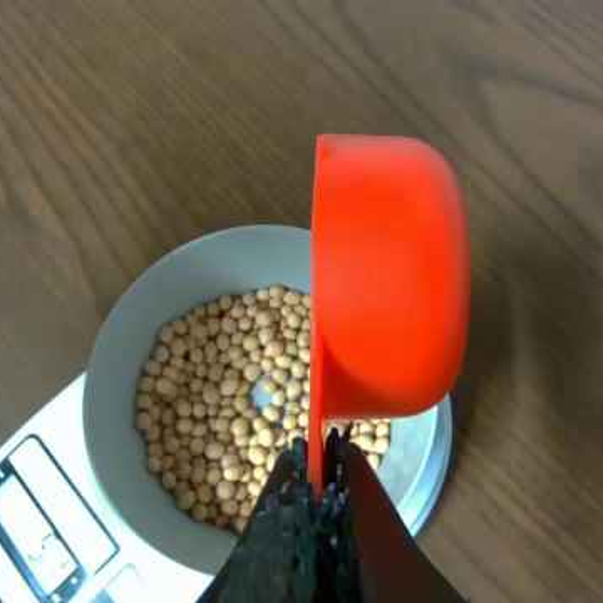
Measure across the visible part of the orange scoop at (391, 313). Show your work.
True span: about 2.8 cm
Opposite edges: (312, 312), (468, 315)
Span in the image = sqrt((468 - 312)^2 + (315 - 312)^2) = 156 px
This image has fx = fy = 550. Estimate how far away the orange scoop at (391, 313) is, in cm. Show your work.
Distance from the camera = focal length * true span / span in the image = 550 * 2.8 / 156 = 9.9 cm
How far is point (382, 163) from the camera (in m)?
0.102
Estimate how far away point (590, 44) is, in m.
0.315
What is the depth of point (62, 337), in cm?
28.2
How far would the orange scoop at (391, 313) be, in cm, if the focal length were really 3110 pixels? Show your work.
Distance from the camera = focal length * true span / span in the image = 3110 * 2.8 / 156 = 55.8 cm
